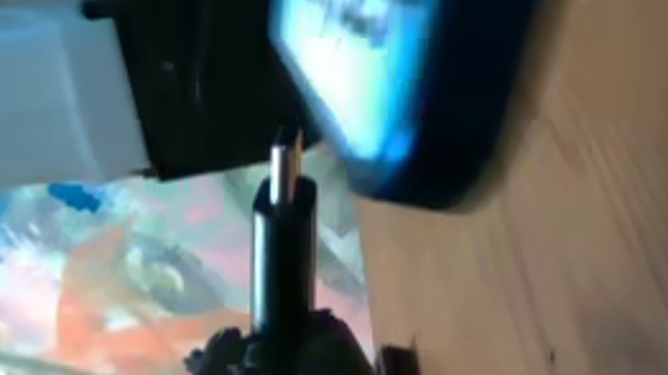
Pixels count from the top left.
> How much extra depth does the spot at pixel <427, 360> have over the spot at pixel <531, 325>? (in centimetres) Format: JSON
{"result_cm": 12.2}
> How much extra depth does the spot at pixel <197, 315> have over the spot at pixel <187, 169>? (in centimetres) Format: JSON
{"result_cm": 83.1}
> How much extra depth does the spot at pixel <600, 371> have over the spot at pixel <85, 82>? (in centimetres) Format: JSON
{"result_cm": 13.0}
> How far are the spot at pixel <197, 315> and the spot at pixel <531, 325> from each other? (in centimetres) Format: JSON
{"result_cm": 71.0}
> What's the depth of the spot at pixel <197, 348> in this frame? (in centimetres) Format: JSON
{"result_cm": 109.7}
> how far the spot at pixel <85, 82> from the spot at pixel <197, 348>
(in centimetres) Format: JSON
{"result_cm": 91.9}
